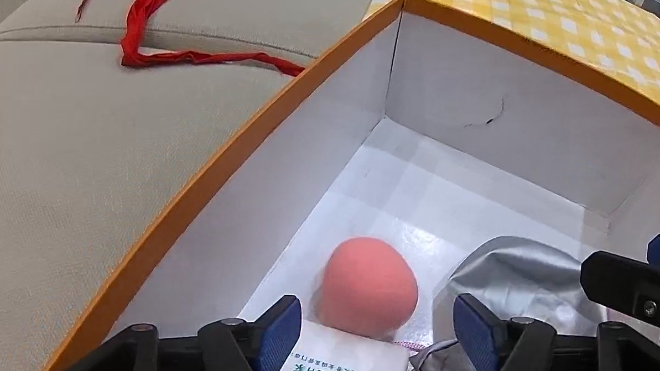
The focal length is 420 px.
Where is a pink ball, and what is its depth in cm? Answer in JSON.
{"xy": [370, 292], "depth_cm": 19.8}
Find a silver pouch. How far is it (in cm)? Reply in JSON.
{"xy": [508, 278], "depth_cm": 23.0}
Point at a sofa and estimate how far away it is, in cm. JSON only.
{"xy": [43, 146], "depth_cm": 26.8}
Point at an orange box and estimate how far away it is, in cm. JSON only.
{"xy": [221, 168], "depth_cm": 14.8}
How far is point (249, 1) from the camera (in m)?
0.432
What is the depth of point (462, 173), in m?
0.308
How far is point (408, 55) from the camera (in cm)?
28.0
